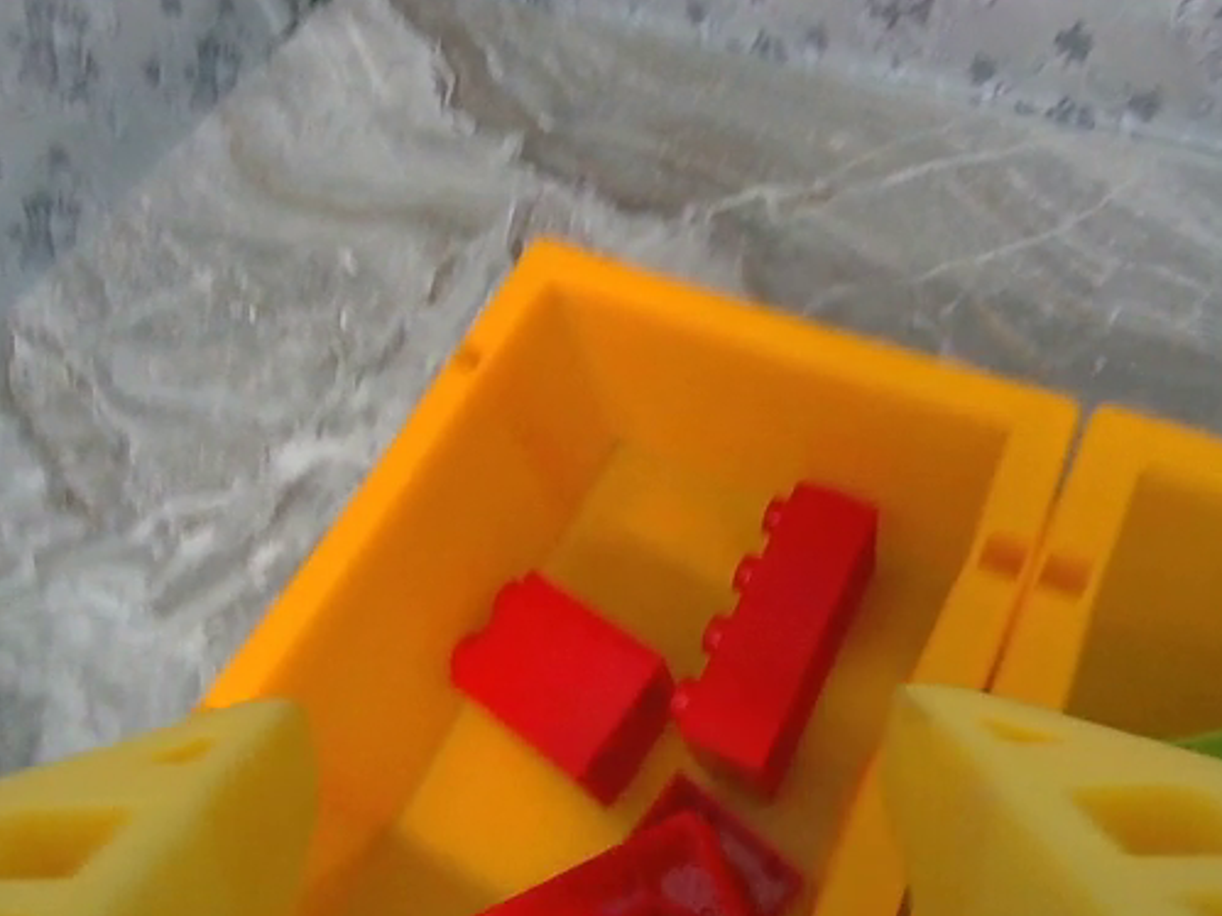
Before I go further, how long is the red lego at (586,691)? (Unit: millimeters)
Looks like 46 millimeters.
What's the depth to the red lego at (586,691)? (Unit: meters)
The depth is 0.204 meters.
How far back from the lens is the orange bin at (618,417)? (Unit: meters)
It's 0.253 meters away.
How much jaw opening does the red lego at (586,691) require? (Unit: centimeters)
Around 2.9 centimeters across.
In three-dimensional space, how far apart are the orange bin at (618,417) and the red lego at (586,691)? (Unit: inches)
I get 3.0 inches.
